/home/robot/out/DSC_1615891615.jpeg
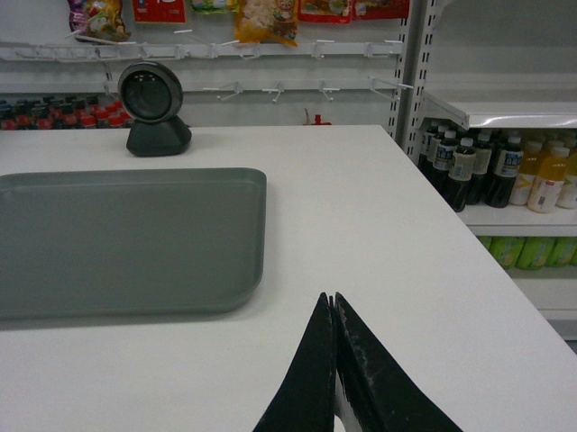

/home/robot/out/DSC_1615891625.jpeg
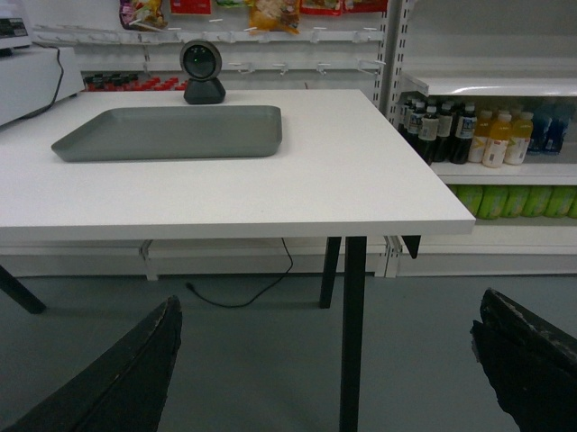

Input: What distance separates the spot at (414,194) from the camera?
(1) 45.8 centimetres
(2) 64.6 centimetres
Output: 1
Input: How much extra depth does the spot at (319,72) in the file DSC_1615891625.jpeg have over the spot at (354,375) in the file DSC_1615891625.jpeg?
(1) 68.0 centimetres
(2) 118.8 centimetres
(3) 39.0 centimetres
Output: 1
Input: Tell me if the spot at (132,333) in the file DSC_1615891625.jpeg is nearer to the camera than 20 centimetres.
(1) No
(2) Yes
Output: 2
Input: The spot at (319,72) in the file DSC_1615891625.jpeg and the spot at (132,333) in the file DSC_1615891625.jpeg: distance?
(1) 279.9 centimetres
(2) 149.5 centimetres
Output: 2
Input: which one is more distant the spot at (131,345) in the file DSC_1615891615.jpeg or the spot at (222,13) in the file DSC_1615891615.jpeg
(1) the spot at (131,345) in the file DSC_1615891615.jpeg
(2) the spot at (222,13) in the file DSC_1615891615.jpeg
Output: 2
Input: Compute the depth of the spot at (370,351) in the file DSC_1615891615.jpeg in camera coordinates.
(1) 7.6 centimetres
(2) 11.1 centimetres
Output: 1
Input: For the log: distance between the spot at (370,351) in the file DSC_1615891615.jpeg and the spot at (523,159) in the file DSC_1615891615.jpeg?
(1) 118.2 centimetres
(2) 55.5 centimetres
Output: 1
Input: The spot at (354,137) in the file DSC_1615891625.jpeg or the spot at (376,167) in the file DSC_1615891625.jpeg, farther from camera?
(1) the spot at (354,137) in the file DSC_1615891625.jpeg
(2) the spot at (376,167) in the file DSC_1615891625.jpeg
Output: 1
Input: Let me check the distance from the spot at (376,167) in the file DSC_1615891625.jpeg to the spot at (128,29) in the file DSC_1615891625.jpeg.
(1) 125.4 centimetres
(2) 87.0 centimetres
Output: 1
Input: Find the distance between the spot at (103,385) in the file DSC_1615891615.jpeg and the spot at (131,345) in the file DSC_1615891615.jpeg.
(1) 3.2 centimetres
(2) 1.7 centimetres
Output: 1
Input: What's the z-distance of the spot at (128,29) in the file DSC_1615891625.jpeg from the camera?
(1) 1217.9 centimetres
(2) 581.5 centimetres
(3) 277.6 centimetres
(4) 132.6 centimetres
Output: 4
